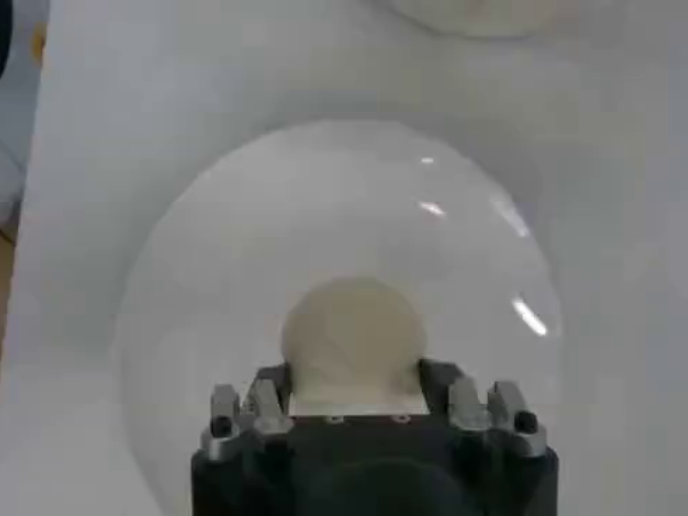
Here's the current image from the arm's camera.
The smooth off-white baozi located at (353, 337) and the plate located at (220, 239): how much farther off is the second one?

10.8 cm more distance.

What is the range offset of the spot at pixel (128, 87) behind the spot at pixel (379, 313)?

Just about 10.8 cm.

Find the depth of the spot at pixel (20, 443).

It's roughly 27.6 cm from the lens.

